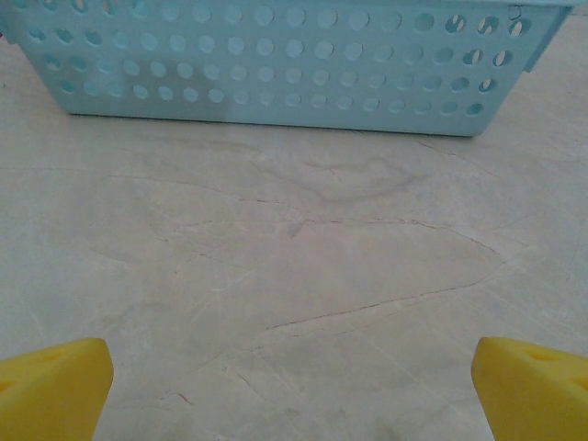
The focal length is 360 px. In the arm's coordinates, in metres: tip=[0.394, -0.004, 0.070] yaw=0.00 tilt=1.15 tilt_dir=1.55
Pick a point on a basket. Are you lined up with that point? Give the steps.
Basket: at (417, 66)
Going straight down, the gripper lands at: (284, 406)
Error right in the picture: about 0.066 m
Error up in the picture: about 0.147 m
Picture right, in the arm's axes = (cos(yaw), sin(yaw)) = (cos(0.00), sin(0.00)) = (1.000, 0.000)
Picture up, in the arm's axes = (-sin(yaw), cos(yaw)) = (0.000, 1.000)
Move = error right * picture right + error up * picture up = 0.066 * (1.000, 0.000) + 0.147 * (0.000, 1.000) = (0.066, 0.147) m
New position = tip + move = (0.394, -0.004) + (0.066, 0.147) = (0.460, 0.143) m
Length of the move = sqrt(0.066^2 + 0.147^2) = 0.161 m
Lined up (within 0.02 m)? 0.161 >= 0.02, so no
